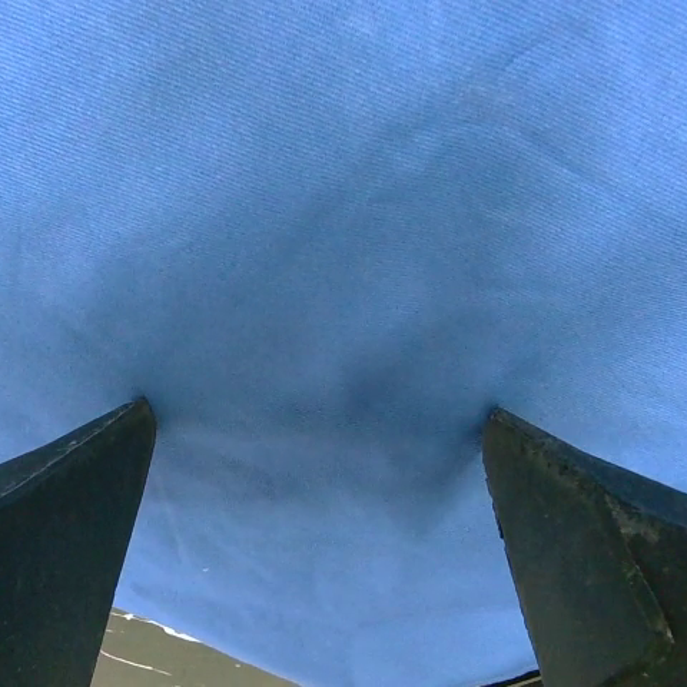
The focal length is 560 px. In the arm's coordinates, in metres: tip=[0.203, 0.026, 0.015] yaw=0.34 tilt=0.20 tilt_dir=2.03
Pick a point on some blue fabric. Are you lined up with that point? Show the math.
Blue fabric: pixel (337, 228)
Spot straight below the gripper: (314, 418)
Offset right in the image ≈ 0.005 m
Offset up in the image ≈ 0.057 m
Image right, in the arm's axes = (cos(yaw), sin(yaw)) = (cos(0.34), sin(0.34)) = (0.943, 0.333)
Image up, in the arm's axes = (-sin(yaw), cos(yaw)) = (-0.333, 0.943)
Move = offset right * image right + offset up * image up = 0.005 * (0.943, 0.333) + 0.057 * (-0.333, 0.943) = (-0.014, 0.055) m
Target = tip + move = (0.203, 0.026) + (-0.014, 0.055) = (0.189, 0.081) m
Length of the move = sqrt((-0.014)^2 + 0.055^2) = 0.057 m
Lined up (within 0.02 m)? 0.057 >= 0.02, so no
